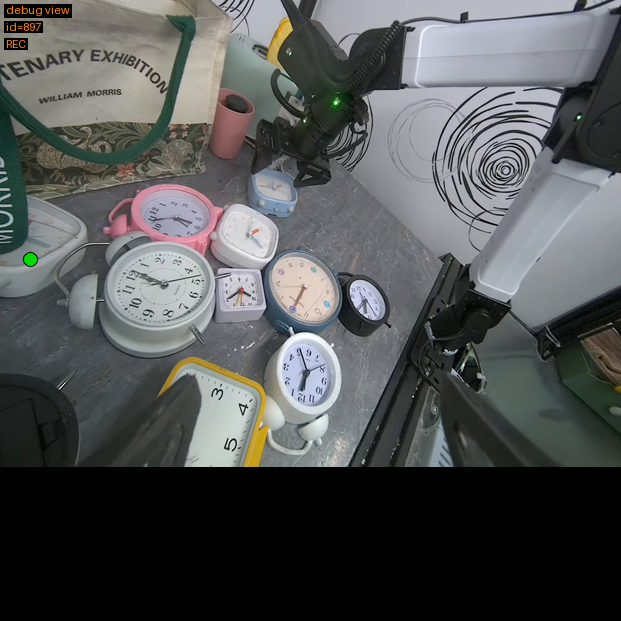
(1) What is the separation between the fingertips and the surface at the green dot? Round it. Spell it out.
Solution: thirty-two centimetres
